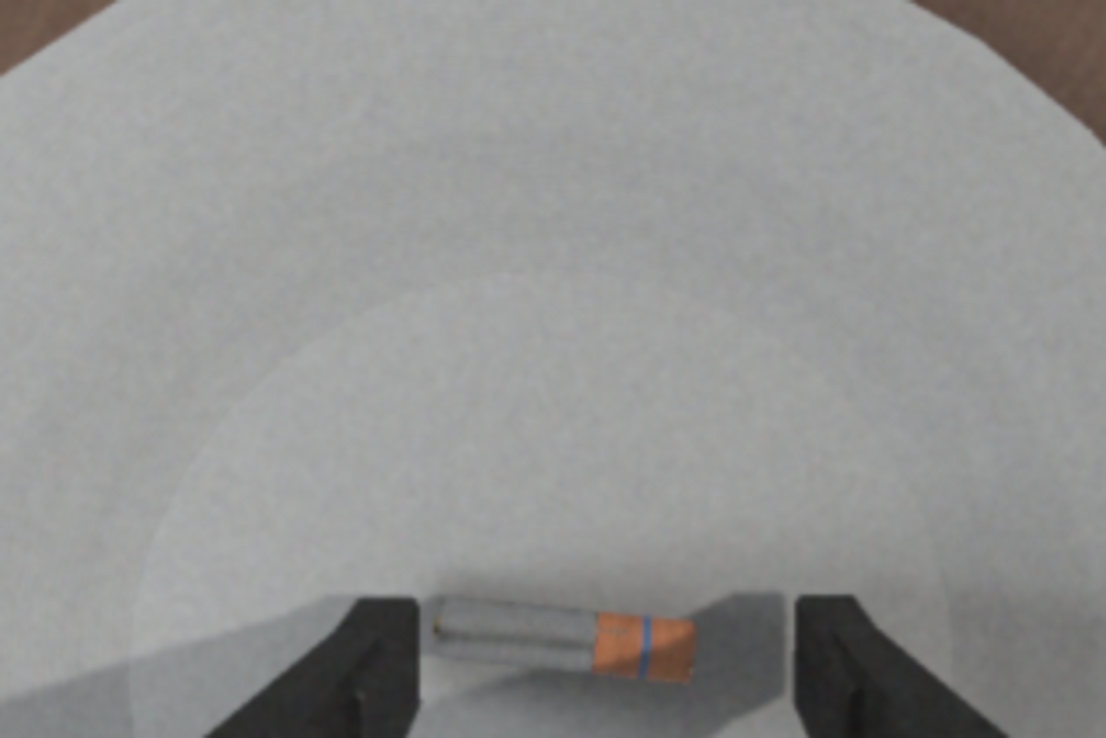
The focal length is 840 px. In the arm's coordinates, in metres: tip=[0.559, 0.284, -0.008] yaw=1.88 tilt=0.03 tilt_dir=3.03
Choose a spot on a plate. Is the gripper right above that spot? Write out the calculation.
Plate: pixel (526, 393)
Going straight down, the gripper lands at: (608, 649)
Error right in the image: about -0.015 m
Error up in the image: about 0.043 m
Image right, in the arm's axes = (cos(yaw), sin(yaw)) = (cos(1.88), sin(1.88)) = (-0.304, 0.953)
Image up, in the arm's axes = (-sin(yaw), cos(yaw)) = (-0.953, -0.304)
Move = error right * image right + error up * image up = -0.015 * (-0.304, 0.953) + 0.043 * (-0.953, -0.304) = (-0.036, -0.027) m
Goal = tip + move = (0.559, 0.284) + (-0.036, -0.027) = (0.523, 0.257) m
Distance to move = sqrt((-0.036)^2 + (-0.027)^2) = 0.045 m
Lined up (within 0.02 m)? 0.045 >= 0.02, so no
